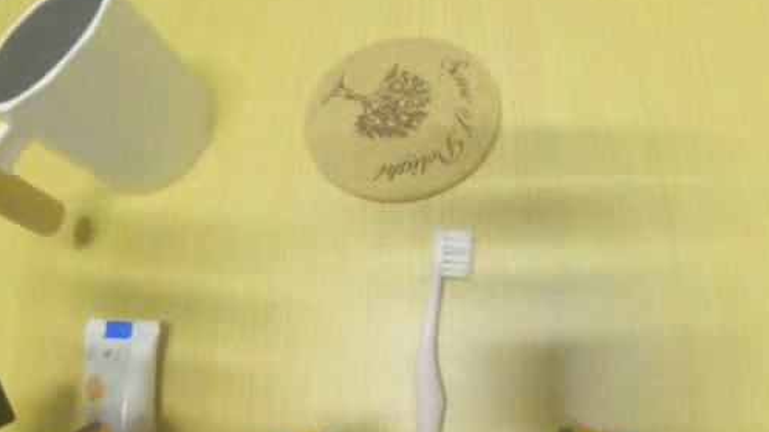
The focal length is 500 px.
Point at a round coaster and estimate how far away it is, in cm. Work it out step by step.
Location: (403, 121)
Opposite edges: (305, 120), (498, 120)
Size in the image = 498 − 305 = 193 px
Actual size ≈ 8.9 cm
Distance from the camera = focal length × actual size / size in the image = 500 × 8.9 / 193 = 23.1 cm
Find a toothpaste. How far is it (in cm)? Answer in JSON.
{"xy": [121, 341], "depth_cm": 17.9}
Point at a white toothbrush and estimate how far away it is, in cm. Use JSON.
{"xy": [451, 240], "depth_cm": 20.0}
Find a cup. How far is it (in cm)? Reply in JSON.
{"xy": [93, 93], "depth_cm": 14.4}
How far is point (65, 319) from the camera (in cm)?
19.9
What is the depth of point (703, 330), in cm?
18.4
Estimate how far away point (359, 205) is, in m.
0.210
